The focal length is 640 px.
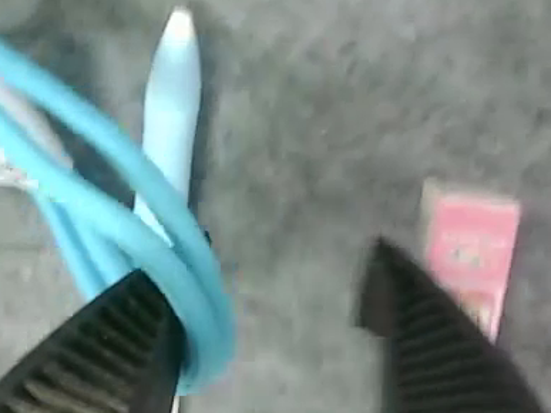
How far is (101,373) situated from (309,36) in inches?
3.04

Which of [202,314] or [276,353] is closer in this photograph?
[202,314]

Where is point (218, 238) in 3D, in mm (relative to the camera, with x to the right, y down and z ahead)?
(-13, 7, 144)

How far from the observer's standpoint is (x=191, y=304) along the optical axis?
0.368ft

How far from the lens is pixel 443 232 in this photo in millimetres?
131

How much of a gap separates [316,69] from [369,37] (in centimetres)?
1.3

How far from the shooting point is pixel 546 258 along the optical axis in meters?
0.144

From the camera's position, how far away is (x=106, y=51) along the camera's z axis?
0.133 meters

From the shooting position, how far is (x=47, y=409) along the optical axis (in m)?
0.086

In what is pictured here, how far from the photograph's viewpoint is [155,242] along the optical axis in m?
0.109

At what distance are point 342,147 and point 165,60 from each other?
4.2cm

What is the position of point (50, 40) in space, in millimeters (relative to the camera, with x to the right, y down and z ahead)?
(-47, -35, 132)

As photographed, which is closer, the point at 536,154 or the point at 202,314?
the point at 202,314

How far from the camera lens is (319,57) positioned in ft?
0.436

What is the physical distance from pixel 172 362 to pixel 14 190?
0.059m

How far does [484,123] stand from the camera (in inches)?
5.36

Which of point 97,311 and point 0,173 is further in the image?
point 0,173
